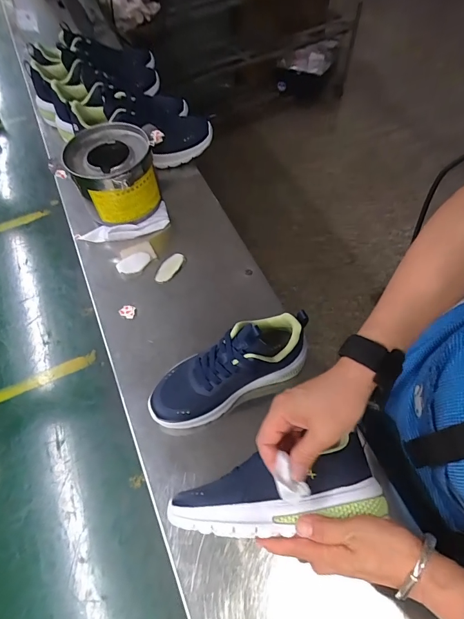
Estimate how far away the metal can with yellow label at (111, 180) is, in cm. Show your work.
Edges: (111, 122), (111, 225)
Physical size ≈ 17.9 cm
Size in the image = 225 − 122 = 103 px
Focal length ≈ 370 px
Depth = focal length × physical size ÷ size in the image = 370 × 17.9 ÷ 103 = 64.3 cm
